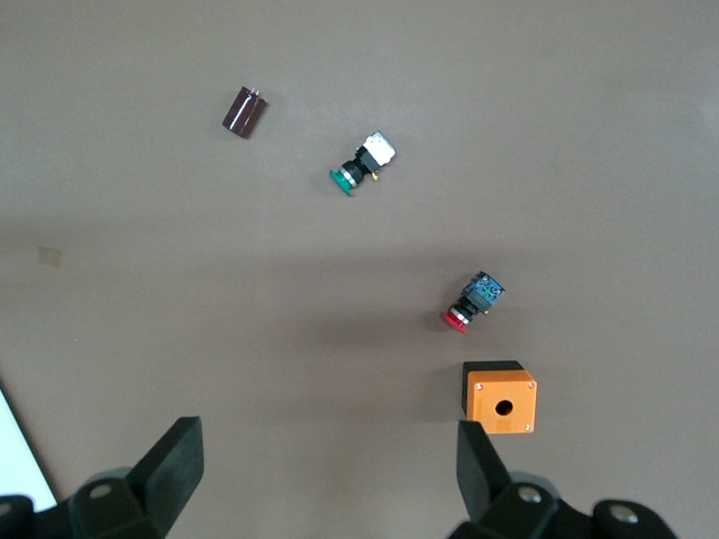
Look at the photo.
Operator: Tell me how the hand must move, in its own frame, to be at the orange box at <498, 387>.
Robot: right 0.182 m, down 0.127 m and forward 0.357 m
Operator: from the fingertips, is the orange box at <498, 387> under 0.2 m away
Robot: no
